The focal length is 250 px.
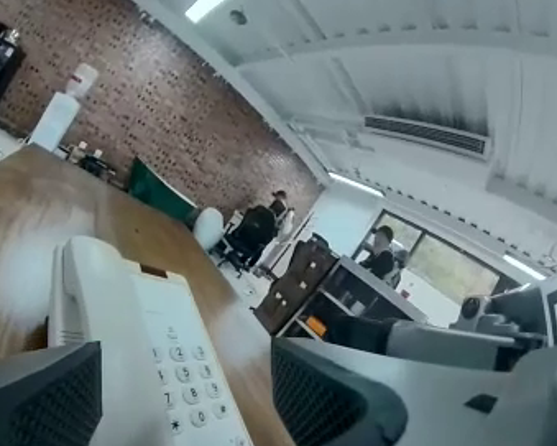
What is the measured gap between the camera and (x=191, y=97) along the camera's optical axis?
3.21m

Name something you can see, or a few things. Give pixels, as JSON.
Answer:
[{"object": "telephone", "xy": [158, 372]}]

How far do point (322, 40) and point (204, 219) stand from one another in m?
2.92

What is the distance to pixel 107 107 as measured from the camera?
2.50 m

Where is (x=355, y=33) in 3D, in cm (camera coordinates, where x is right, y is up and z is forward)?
(83.8, 171.7, 207.6)

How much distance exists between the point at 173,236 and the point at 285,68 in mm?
3259

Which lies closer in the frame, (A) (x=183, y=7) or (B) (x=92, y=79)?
(B) (x=92, y=79)

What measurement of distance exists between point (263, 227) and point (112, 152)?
253.5cm

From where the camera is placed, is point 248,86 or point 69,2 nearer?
point 69,2

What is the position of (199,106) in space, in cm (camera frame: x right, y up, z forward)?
(-108.6, 176.0, 334.7)

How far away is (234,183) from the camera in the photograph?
4.30 m

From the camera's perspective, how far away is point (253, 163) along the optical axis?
441.2cm

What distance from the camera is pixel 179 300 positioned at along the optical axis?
0.24 meters

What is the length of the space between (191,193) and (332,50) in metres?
2.82

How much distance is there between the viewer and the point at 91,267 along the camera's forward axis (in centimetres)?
13.7

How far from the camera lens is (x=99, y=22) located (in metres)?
1.99

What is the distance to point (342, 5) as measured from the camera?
5.989ft
